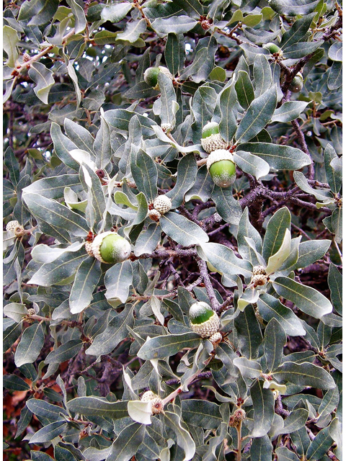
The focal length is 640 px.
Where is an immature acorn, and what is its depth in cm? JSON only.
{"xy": [110, 248], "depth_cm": 28.6}
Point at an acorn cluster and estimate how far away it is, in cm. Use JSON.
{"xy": [218, 156], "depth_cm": 31.0}
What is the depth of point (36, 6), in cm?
37.4
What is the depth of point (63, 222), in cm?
29.9
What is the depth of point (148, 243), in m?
0.305
